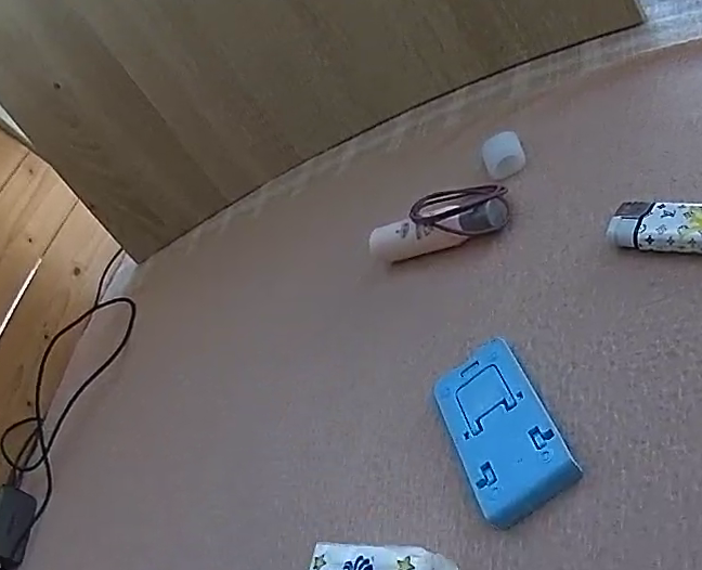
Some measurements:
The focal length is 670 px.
What's the camera's distance to the spot at (390, 457)? (in centimetres) Number only. -> 27.3
What's the camera's distance to the spot at (443, 541)? (in centimetres) Number only. -> 22.8
What's the camera's distance to the spot at (645, 79)? (in centimetres) Number only. -> 33.3
What's the camera's distance to the spot at (189, 177)? (in centimetres) Number only. -> 61.9
What's the camera's distance to the spot at (446, 445)? (in centimetres) Number only. -> 25.7
What's the camera's distance to the spot at (258, 24)? (in centimetres) Number only. -> 48.9
How much is the distance from the spot at (443, 541) to the spot at (645, 79)? (in centimetres) Number only. -> 26.5
Report the point-to-point distance between the spot at (446, 445) and the spot at (390, 457). (in centimetres) Number only. -> 2.9
